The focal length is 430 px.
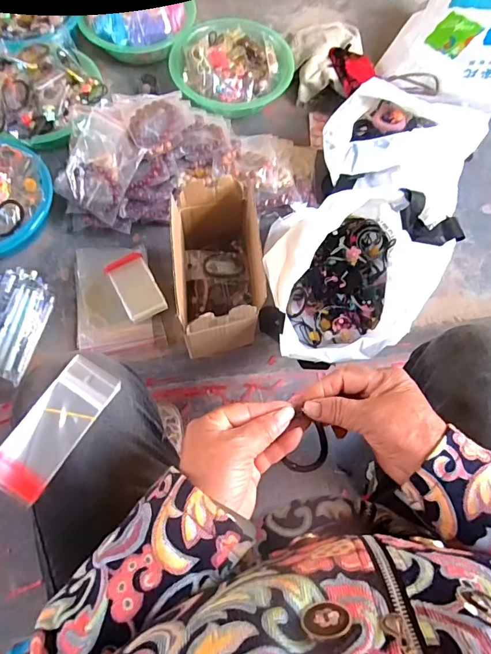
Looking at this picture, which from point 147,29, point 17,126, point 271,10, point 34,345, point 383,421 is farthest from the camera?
point 271,10

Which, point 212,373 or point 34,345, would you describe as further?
point 212,373

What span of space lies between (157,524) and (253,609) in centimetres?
8.6

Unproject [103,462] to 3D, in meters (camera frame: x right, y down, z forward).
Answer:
(-0.128, 0.122, 0.387)

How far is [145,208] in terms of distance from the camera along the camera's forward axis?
2.434 feet

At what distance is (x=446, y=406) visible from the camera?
427mm

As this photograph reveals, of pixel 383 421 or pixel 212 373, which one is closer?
pixel 383 421

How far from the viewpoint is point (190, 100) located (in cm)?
81.8

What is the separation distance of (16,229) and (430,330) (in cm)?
71.8

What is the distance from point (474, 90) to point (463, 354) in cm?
62.1

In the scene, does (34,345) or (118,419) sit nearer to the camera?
(118,419)

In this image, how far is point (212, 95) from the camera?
0.819m

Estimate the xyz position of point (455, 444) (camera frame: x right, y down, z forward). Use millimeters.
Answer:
(150, 84, 306)

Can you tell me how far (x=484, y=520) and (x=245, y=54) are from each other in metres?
0.898

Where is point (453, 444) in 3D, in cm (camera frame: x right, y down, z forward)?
(14.8, 8.4, 30.6)

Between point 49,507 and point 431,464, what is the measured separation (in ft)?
1.043

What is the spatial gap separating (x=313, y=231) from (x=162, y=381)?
1.389ft

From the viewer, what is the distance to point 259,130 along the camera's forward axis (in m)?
0.887

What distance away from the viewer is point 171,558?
268 mm

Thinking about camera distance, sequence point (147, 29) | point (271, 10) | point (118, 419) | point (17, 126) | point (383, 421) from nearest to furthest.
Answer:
point (383, 421) → point (118, 419) → point (17, 126) → point (147, 29) → point (271, 10)

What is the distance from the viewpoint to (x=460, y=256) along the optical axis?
786 mm

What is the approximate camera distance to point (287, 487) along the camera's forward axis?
0.824 metres

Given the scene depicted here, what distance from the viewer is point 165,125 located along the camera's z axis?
0.705 metres
